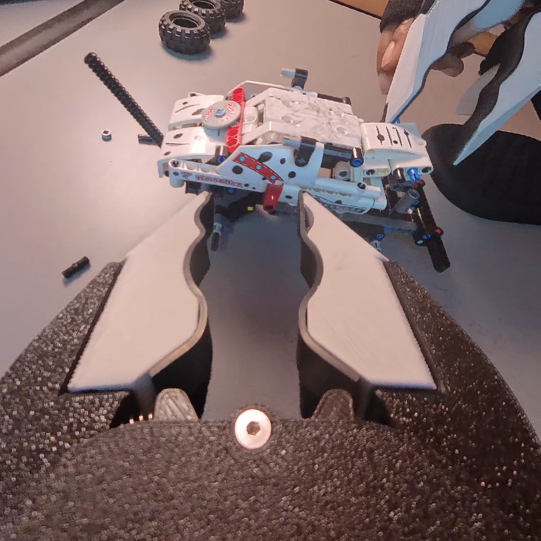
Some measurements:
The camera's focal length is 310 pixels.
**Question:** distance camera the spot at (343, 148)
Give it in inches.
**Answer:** 6.0 in.

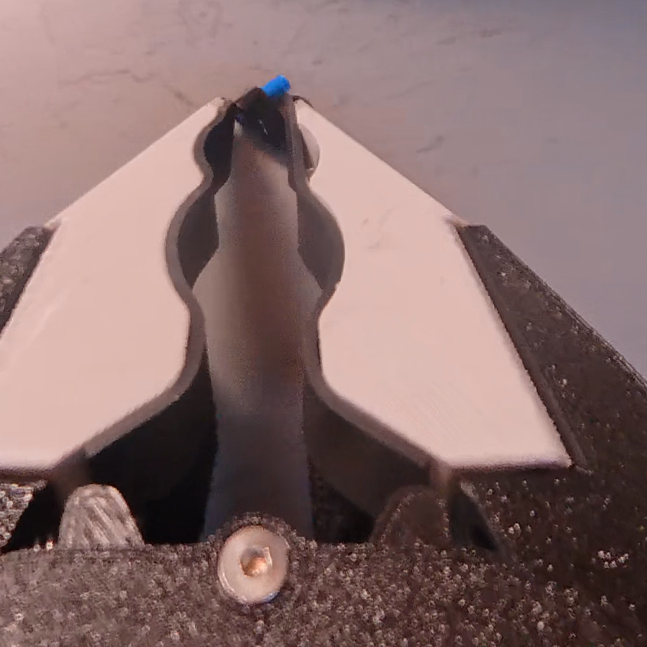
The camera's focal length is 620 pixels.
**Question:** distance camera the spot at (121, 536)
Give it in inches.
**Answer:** 2.5 in.

